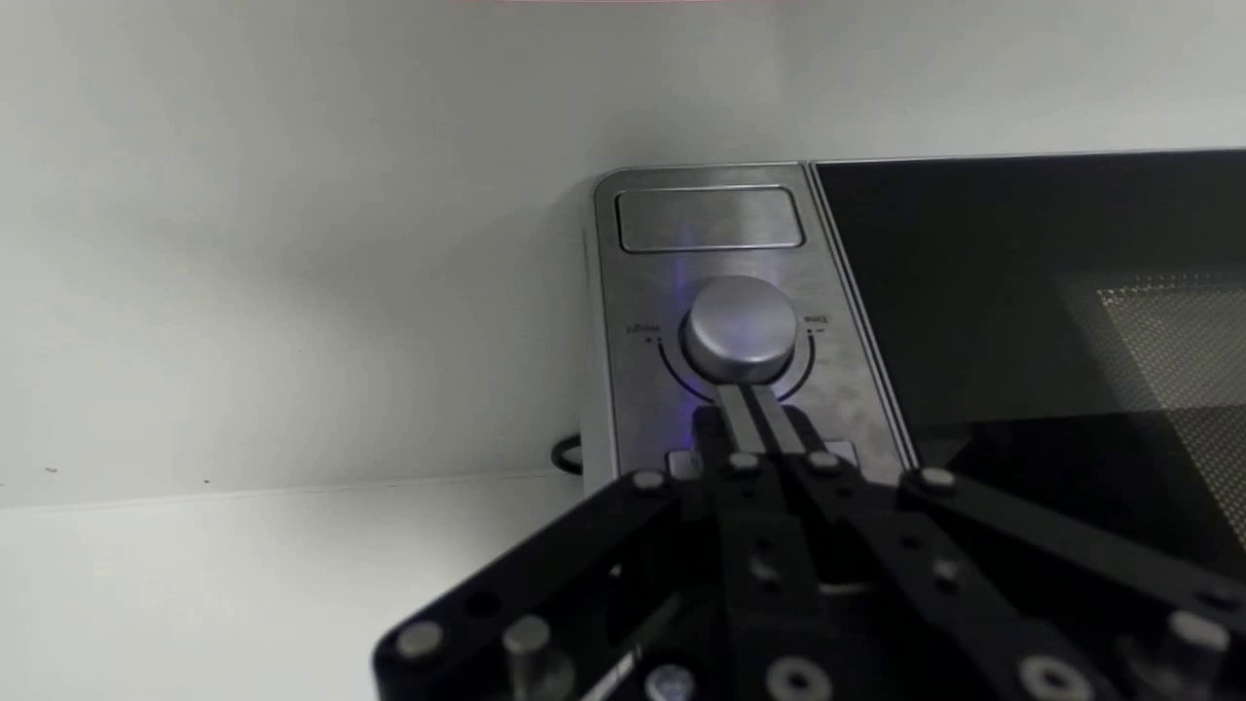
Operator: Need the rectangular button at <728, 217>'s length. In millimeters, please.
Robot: approximately 59 millimeters
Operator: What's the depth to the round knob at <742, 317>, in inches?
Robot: approximately 7.2 inches
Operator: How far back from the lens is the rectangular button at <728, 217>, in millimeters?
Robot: approximately 220 millimeters
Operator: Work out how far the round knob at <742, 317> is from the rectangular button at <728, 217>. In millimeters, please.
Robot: approximately 50 millimeters
